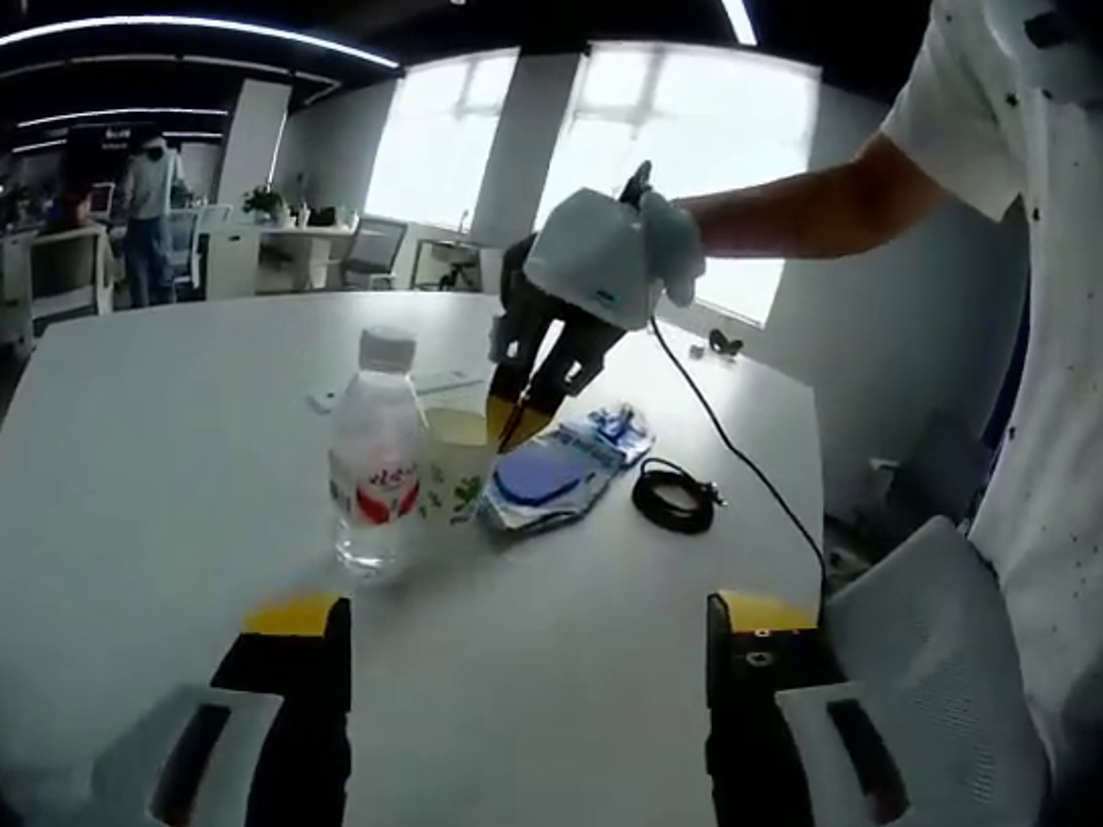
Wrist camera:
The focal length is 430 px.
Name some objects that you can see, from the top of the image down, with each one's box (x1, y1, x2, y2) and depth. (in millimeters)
green potted plant: [243, 184, 286, 225]; 2740 mm
gray office chair: [168, 209, 201, 300]; 1813 mm
gray office chair: [324, 217, 408, 290]; 2600 mm
white desk: [207, 225, 353, 300]; 2343 mm
clear plastic water bottle: [330, 326, 426, 580]; 229 mm
blue and white packet: [481, 403, 655, 533]; 458 mm
paper cup: [418, 407, 497, 529]; 284 mm
coiled black cable: [631, 458, 724, 535]; 519 mm

